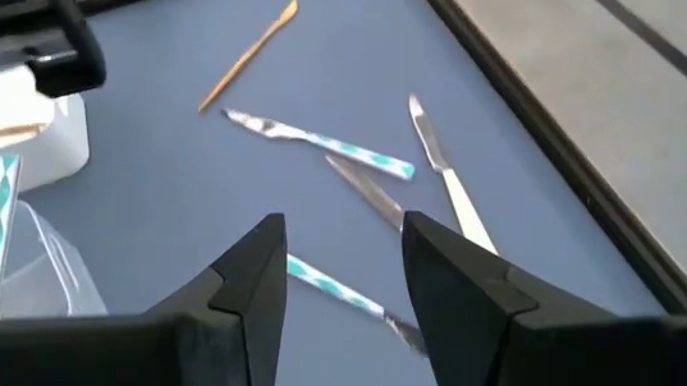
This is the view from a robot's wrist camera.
Estimate the distance between the camera and the teal striped handle at x=320, y=139.
(A) 8.1 cm
(B) 25.5 cm
(C) 14.4 cm
(D) 45.3 cm
-> (D) 45.3 cm
Tell me the along-axis distance from the gripper's tips to the cream knife at x=465, y=208.
(A) 25.9 cm
(B) 41.6 cm
-> (A) 25.9 cm
sideways move needed to align with the cream knife at x=465, y=208?
(A) right by 14.7 cm
(B) left by 14.7 cm
-> (A) right by 14.7 cm
